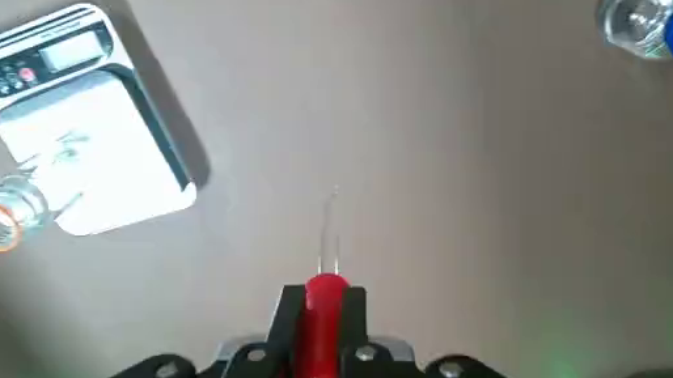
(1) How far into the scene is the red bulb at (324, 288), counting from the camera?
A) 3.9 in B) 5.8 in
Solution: B
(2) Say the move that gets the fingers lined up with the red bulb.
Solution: 0.0 in left, then 0.4 in up
